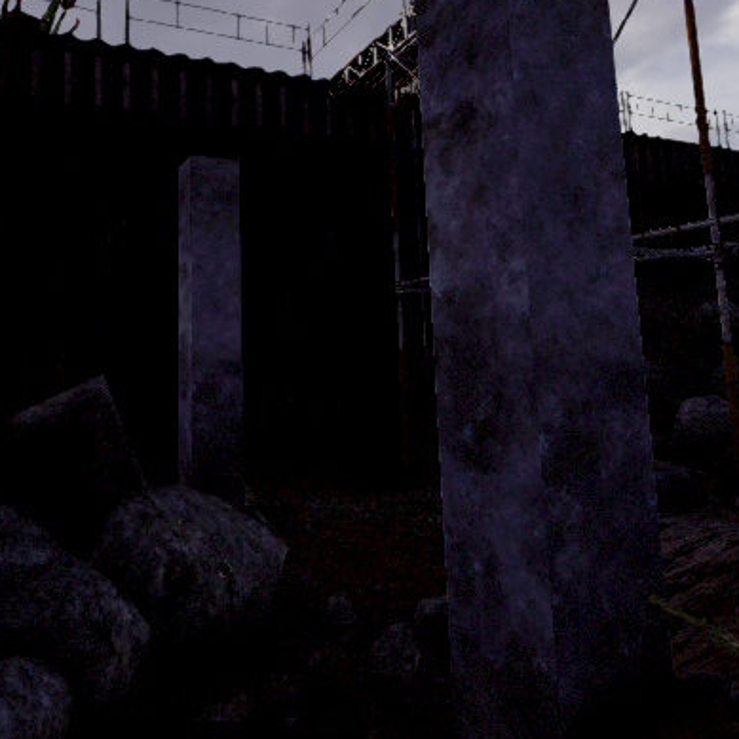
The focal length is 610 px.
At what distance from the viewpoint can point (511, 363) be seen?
2.55m

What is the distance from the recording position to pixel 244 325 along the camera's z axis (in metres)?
10.9

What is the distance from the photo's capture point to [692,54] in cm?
720

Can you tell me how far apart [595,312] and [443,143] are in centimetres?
100

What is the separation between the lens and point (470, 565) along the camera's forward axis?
2.85 meters

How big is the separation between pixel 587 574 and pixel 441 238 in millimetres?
1468

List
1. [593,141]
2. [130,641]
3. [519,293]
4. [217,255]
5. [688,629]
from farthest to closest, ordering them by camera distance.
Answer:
[217,255], [688,629], [130,641], [593,141], [519,293]

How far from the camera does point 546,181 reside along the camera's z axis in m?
2.50

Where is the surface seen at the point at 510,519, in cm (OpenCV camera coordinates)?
(53, 56, 263)

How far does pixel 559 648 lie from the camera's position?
8.20ft

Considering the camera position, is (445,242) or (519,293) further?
(445,242)

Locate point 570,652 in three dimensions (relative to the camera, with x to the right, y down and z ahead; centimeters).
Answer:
(70, 99, 253)

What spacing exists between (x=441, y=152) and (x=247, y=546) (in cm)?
322

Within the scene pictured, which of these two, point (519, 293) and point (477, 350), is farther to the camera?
point (477, 350)

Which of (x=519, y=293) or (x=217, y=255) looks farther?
(x=217, y=255)

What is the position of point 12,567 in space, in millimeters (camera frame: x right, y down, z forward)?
(-1825, 999, 3050)

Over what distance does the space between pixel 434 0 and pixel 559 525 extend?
238 centimetres

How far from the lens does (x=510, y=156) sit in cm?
246

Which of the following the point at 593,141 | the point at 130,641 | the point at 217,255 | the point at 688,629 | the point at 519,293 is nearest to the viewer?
the point at 519,293

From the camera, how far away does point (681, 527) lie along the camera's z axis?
6.41m

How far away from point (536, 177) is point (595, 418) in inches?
38.7

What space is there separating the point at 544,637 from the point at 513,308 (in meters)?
1.21

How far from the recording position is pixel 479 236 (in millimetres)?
2645
